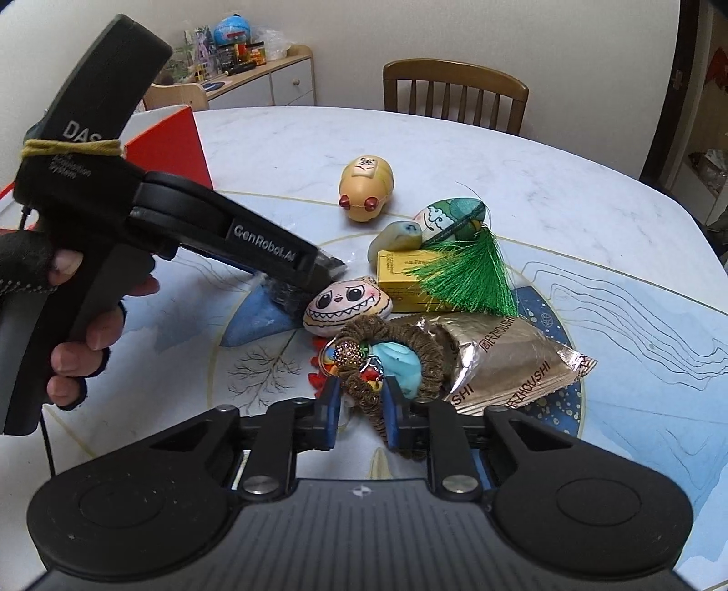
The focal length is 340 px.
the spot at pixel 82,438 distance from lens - 0.161 metres.
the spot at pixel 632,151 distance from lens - 0.834 metres.
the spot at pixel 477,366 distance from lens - 0.154 metres.
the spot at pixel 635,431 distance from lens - 0.159 metres.
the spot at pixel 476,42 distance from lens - 0.800 metres.
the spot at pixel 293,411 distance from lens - 0.089 metres.
